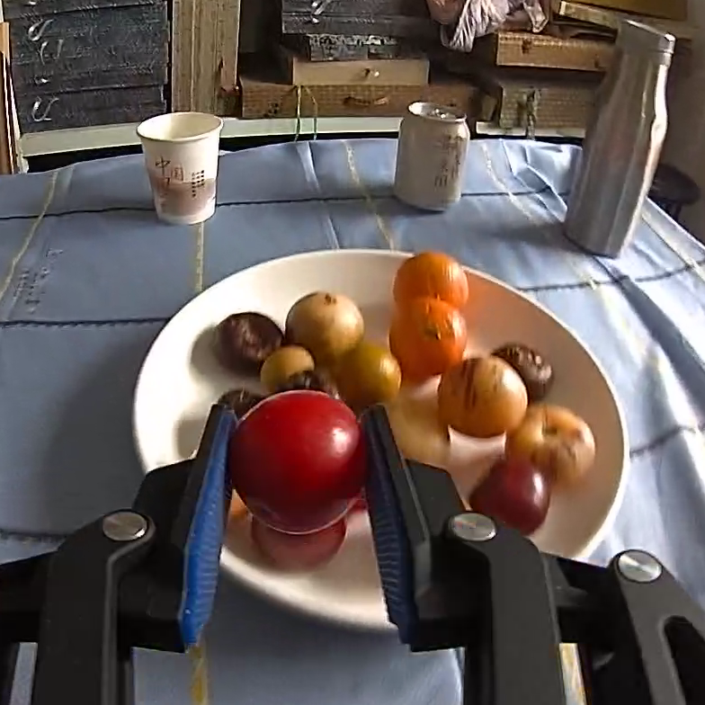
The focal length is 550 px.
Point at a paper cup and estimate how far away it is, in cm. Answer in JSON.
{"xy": [179, 167], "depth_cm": 44.3}
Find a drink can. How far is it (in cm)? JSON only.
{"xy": [432, 154], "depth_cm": 47.5}
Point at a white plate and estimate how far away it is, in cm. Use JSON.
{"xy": [188, 352], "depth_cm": 31.0}
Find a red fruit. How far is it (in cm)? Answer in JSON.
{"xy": [298, 459], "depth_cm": 10.5}
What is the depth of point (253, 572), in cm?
19.0
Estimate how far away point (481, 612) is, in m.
0.063
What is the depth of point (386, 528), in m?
0.089
